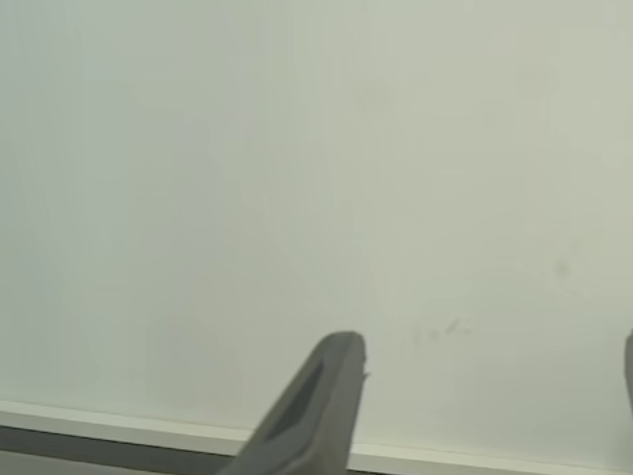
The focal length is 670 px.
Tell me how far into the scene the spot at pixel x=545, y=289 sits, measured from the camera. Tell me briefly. About 49.3 centimetres.
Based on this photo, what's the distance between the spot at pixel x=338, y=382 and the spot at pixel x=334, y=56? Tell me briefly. I get 42.3 centimetres.
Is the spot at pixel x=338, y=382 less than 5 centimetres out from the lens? no
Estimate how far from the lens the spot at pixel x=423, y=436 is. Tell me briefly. Around 59.3 centimetres.
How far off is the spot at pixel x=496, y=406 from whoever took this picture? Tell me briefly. 55.2 centimetres from the camera.
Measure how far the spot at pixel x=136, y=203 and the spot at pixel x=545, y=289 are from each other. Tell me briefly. Estimated: 34.2 centimetres.
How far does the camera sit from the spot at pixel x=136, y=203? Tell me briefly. I'd say 61.5 centimetres.
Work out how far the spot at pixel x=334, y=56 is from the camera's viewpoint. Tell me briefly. 49.8 centimetres from the camera.
